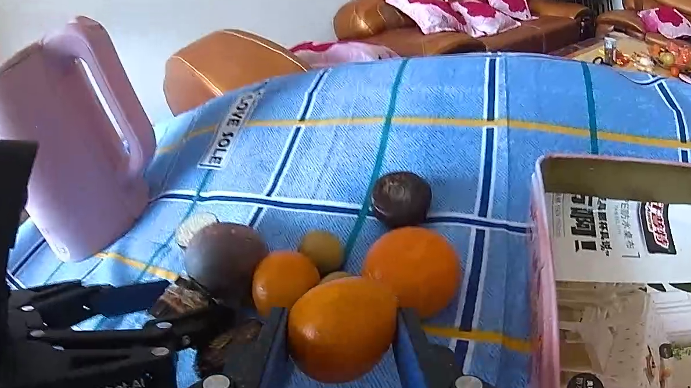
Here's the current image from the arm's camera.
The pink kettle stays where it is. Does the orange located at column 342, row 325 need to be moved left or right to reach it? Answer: Left
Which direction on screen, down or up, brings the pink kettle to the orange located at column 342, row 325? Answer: Down
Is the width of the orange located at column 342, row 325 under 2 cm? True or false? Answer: False
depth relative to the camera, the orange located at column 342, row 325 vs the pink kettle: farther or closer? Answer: Closer
